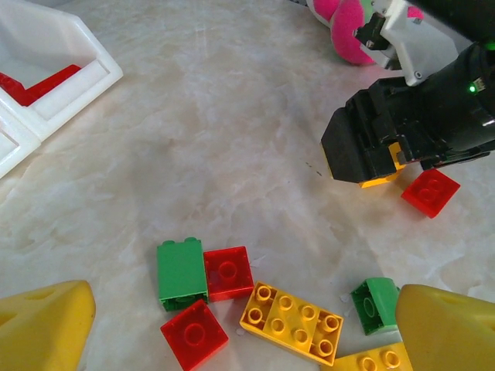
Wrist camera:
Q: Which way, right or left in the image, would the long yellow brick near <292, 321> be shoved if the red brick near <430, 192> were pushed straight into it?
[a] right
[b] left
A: [b] left
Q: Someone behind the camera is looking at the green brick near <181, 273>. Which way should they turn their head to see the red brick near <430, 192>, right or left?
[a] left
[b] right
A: [b] right
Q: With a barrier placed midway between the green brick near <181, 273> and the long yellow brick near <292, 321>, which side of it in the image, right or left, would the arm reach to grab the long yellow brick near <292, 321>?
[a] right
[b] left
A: [a] right
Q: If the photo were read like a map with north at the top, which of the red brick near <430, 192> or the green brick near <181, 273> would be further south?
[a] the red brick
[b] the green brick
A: [b] the green brick
